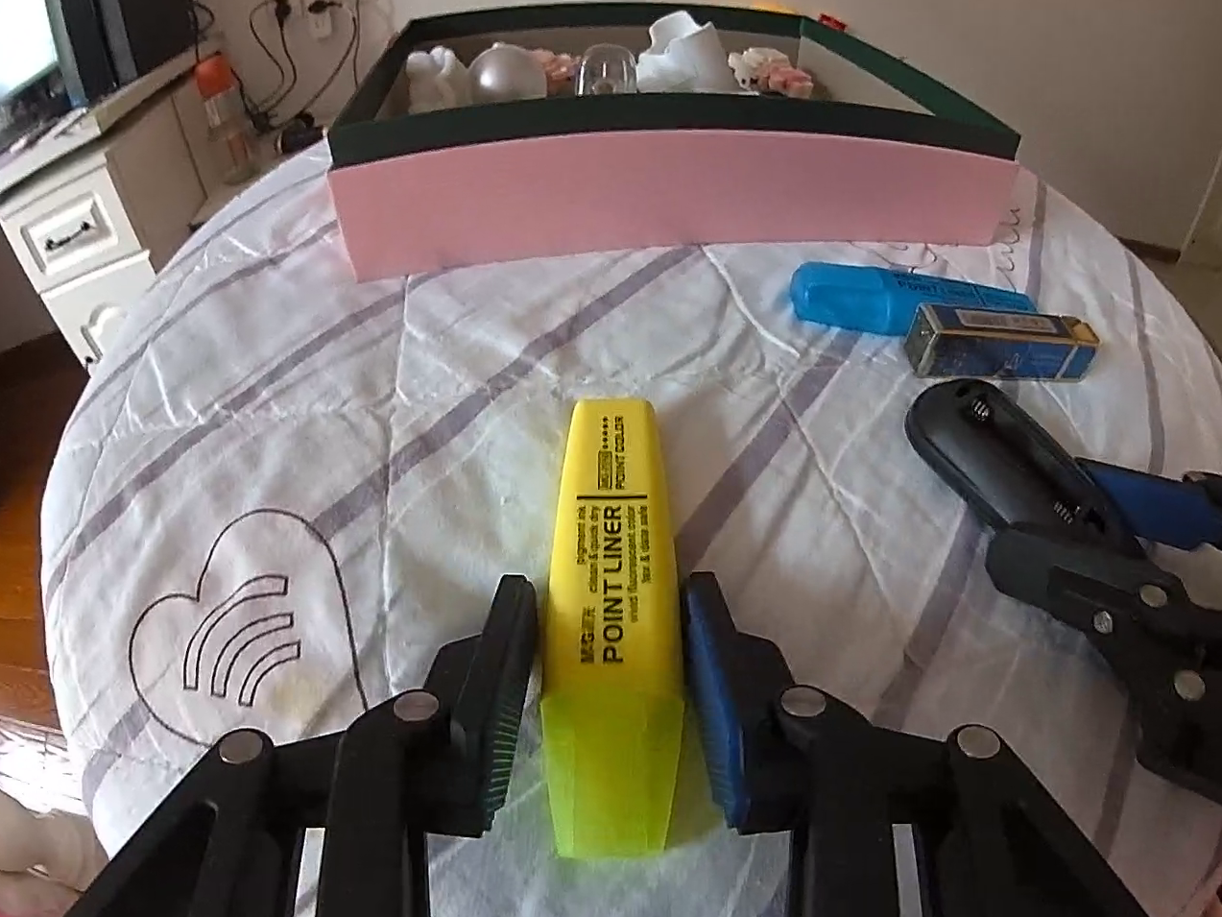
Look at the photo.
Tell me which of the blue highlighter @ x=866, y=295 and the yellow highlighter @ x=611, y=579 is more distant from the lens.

blue highlighter

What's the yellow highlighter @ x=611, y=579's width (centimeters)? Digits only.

2.4

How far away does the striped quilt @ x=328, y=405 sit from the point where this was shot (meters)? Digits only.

0.154

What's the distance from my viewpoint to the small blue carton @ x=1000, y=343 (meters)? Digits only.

0.156

